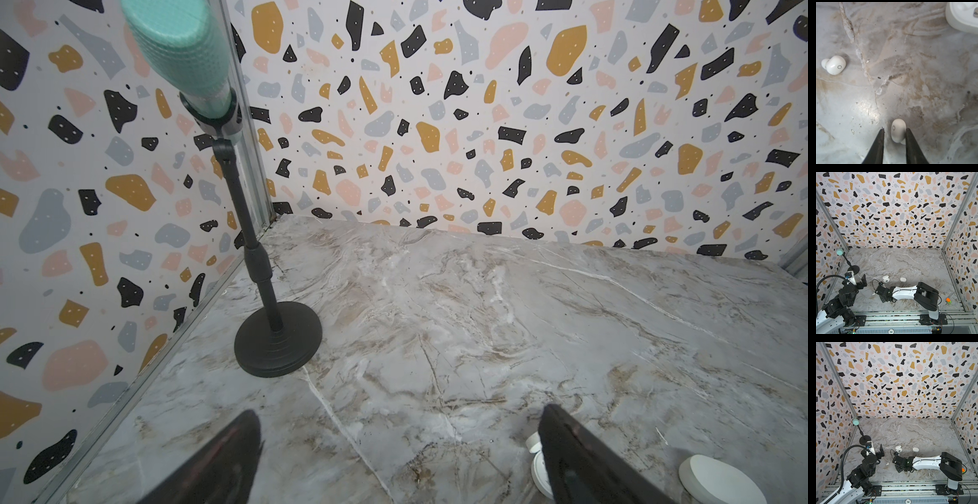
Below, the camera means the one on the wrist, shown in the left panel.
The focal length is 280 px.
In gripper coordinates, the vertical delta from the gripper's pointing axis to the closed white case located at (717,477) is 21.3 centimeters down.
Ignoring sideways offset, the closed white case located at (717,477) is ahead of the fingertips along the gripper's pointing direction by 9.6 centimeters.
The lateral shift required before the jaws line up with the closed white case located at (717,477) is 32.0 centimeters right.
